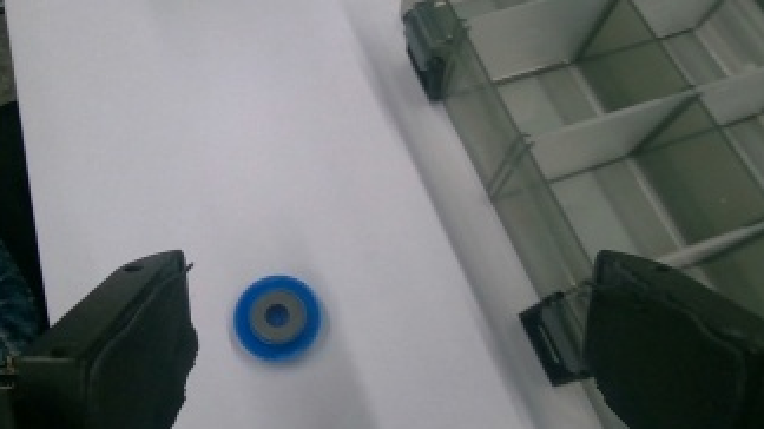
Find the true width of the small blue round spool. No need to be exact.
About 1 inch.
Give the depth of the small blue round spool relative to the camera. No need to be exact.
About 7 inches.
